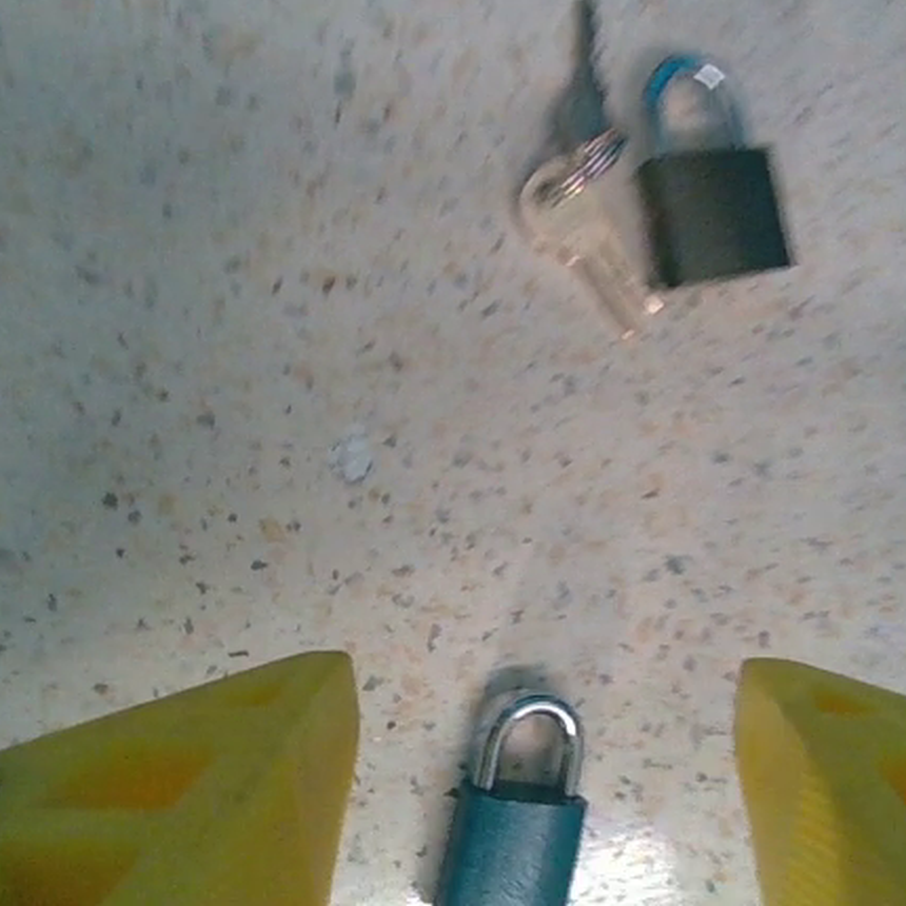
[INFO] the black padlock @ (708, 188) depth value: 17 centimetres.
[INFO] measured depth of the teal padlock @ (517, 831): 15 centimetres.
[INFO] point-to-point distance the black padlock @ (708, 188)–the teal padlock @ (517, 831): 13 centimetres.
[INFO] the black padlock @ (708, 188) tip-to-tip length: 5 centimetres.
